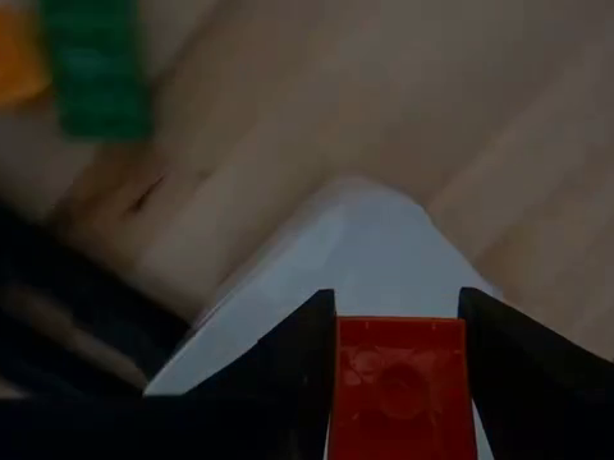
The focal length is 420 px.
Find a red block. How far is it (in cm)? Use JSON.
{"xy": [401, 382], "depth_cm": 9.1}
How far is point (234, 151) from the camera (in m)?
0.207
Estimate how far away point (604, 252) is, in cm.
25.6
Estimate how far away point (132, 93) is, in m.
0.178
